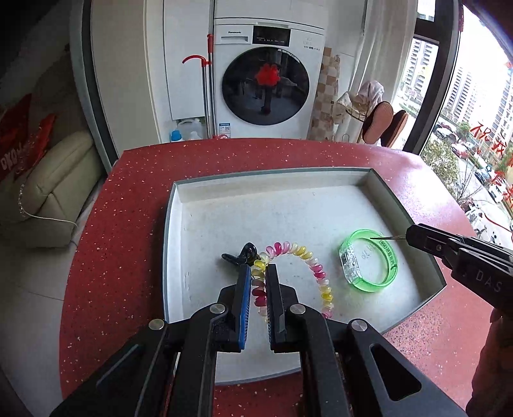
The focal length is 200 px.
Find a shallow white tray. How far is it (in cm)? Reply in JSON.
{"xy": [314, 207], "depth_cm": 25.2}
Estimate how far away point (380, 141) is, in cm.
83.4
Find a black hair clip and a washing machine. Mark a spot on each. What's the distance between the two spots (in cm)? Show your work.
Black hair clip: pixel (248, 255), depth: about 18.3 cm
Washing machine: pixel (266, 61), depth: about 80.0 cm
Difference in the image plane: about 86.9 cm
Depth difference = 80.0 - 18.3 = 61.7 cm
Total distance = sqrt(difference in the image plane^2 + depth difference^2) = sqrt(86.9^2 + 61.7^2) = 106.6 cm
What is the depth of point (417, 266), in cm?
19.3
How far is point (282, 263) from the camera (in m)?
0.198
